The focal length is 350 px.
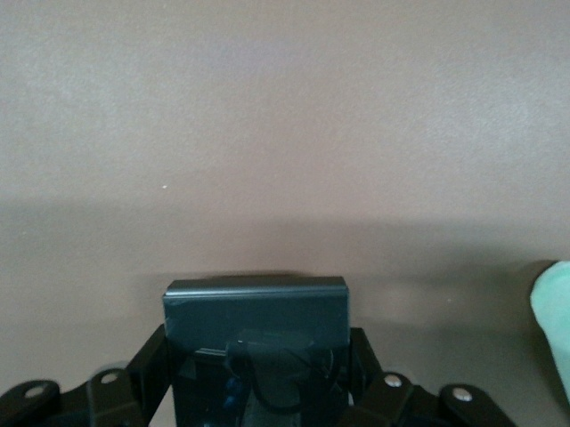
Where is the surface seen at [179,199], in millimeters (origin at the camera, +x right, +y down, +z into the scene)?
(-50, -7, 161)

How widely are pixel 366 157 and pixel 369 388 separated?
9.9cm

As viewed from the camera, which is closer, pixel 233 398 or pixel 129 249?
pixel 233 398

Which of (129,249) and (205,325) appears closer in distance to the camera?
(205,325)

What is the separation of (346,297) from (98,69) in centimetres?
14.5

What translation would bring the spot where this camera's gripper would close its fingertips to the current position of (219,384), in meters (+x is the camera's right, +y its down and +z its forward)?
(-0.017, 0.009, -0.025)

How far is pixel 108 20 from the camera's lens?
149mm

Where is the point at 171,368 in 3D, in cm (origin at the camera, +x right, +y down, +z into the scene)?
(-4.7, 6.3, 13.9)

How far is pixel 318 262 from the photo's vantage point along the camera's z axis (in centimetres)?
16.7

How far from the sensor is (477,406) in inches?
3.76

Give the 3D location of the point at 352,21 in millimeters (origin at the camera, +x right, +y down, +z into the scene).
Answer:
(29, -87, 154)

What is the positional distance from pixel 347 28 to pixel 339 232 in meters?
0.093

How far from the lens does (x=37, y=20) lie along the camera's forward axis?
148mm

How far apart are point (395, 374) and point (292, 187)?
8.9 centimetres

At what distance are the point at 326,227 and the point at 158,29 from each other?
0.117m

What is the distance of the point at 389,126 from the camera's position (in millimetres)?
160

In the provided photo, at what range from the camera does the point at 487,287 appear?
172 millimetres

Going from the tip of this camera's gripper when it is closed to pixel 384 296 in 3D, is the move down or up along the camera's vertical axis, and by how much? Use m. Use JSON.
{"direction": "up", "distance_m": 0.019}

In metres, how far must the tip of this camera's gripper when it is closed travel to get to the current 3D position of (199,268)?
0.046

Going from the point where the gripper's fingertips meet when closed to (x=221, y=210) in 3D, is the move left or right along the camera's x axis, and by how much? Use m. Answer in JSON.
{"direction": "left", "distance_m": 0.020}

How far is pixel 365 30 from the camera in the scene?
0.507 ft

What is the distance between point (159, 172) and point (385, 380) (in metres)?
0.126

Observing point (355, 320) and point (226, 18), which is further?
point (355, 320)

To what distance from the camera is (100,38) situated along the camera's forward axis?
0.150m

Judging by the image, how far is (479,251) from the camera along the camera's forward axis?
170mm
